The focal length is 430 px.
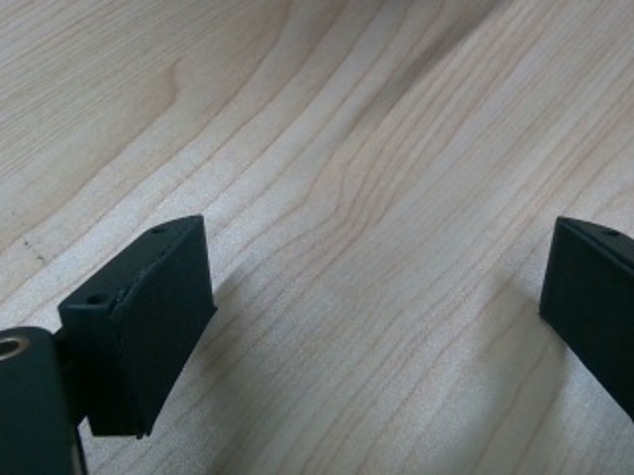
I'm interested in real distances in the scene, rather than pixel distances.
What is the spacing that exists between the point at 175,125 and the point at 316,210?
0.166 ft

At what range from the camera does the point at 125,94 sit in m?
0.134

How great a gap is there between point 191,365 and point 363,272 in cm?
4.5

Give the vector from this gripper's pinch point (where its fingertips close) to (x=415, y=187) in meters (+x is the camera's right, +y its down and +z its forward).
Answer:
(0.010, -0.021, 0.001)

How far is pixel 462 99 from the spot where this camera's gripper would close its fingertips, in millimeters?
58

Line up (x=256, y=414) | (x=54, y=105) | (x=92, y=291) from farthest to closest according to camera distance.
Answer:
(x=54, y=105) > (x=256, y=414) > (x=92, y=291)

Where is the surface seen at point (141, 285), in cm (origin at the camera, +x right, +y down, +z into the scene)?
(-2.7, 0.7, 6.8)

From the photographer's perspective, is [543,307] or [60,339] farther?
[543,307]

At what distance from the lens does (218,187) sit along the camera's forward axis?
117 mm

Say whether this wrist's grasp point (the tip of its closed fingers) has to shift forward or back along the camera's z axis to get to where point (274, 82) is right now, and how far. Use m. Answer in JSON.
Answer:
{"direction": "forward", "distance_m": 0.020}

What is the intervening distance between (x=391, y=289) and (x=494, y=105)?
0.219 ft

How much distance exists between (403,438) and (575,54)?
129 mm

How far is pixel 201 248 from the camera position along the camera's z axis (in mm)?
88

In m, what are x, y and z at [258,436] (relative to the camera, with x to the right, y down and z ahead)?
(-0.012, 0.041, 0.090)

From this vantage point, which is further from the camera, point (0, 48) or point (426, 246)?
point (0, 48)

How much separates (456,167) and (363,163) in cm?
2.6

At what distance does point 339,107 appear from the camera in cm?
12.7

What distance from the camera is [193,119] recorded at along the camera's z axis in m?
0.128

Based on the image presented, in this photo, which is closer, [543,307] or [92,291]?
[92,291]

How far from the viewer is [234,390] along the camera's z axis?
3.71 inches

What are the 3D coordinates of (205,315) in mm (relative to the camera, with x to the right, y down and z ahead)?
(-25, 18, 99)

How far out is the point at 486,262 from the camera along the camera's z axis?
0.340ft

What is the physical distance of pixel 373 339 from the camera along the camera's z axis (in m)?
0.097

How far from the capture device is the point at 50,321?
10.3 cm

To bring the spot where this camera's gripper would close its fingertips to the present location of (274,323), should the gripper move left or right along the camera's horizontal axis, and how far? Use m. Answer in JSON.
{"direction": "left", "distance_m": 0.026}

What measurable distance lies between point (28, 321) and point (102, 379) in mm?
53

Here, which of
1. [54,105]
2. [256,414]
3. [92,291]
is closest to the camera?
[92,291]
